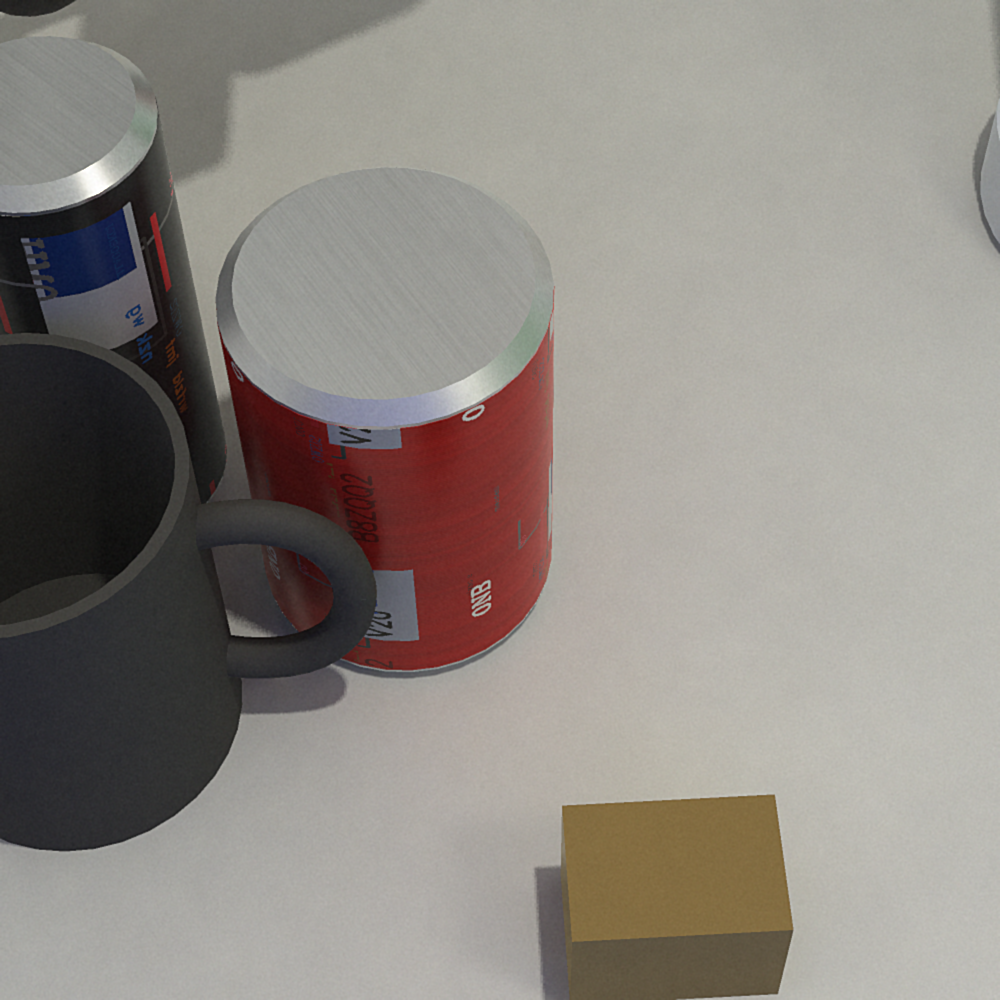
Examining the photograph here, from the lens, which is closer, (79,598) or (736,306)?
(79,598)

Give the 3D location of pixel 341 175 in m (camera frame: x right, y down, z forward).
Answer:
(-0.036, -0.073, 0.480)

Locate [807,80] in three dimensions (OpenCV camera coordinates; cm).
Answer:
(9.4, -12.8, 64.9)

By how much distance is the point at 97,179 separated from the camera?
450 millimetres

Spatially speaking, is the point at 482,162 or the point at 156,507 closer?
the point at 156,507

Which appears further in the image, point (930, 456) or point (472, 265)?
point (930, 456)

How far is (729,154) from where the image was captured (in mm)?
632

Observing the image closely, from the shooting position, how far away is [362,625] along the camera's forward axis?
48.9cm

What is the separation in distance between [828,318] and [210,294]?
6.87 inches

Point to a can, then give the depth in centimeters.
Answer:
(100, 226), 45.8 centimeters

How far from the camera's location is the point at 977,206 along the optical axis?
619mm

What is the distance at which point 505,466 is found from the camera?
474 millimetres

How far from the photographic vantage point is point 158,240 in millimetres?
478

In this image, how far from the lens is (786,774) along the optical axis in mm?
515

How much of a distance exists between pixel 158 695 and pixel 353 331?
0.302ft

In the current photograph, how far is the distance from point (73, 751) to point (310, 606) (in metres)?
0.074

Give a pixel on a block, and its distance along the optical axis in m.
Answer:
(674, 899), 0.458 m

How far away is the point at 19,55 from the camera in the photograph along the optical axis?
469mm

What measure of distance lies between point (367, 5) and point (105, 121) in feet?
0.756
